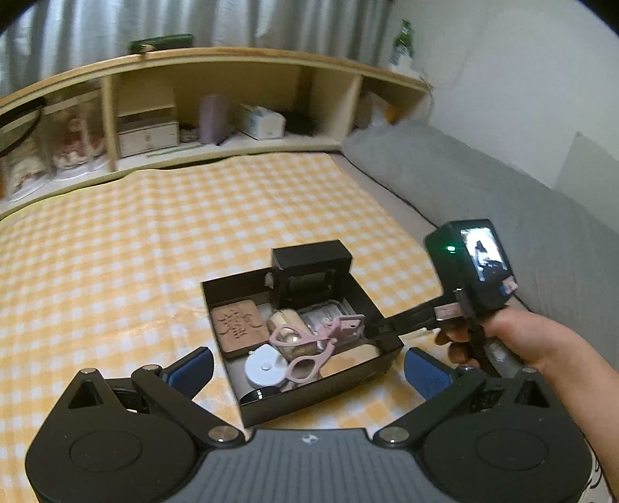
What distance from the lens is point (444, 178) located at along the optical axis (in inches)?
24.97

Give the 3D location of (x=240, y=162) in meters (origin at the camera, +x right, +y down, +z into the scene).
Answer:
(-0.173, -0.302, 0.678)

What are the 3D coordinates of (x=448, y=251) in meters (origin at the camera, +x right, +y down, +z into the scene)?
(0.112, -0.024, 0.212)

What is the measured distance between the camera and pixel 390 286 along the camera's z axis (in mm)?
487

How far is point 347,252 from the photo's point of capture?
37.6 cm

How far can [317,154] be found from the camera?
0.75 metres

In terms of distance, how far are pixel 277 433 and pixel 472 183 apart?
0.74 meters

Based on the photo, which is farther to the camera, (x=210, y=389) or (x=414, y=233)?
(x=414, y=233)

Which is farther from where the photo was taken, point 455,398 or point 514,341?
point 514,341

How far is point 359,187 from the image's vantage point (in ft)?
2.36

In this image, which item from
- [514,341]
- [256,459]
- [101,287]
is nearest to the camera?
[256,459]

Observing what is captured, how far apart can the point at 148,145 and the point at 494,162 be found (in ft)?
3.25

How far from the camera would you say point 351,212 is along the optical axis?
0.63 metres

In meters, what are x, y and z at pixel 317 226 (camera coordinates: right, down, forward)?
(0.017, -0.108, 0.566)

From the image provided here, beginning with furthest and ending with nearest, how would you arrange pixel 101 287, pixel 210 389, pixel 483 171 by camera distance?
1. pixel 483 171
2. pixel 101 287
3. pixel 210 389

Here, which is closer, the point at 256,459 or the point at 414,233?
the point at 256,459

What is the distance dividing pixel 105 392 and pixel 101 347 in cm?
32.8

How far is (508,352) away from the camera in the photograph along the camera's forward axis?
20.0 centimetres

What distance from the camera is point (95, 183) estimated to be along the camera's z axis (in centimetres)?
53.3

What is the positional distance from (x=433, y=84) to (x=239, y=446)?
3.919 ft

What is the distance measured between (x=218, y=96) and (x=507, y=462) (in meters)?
0.88

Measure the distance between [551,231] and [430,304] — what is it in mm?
554

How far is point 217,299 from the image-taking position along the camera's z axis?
14.77 inches
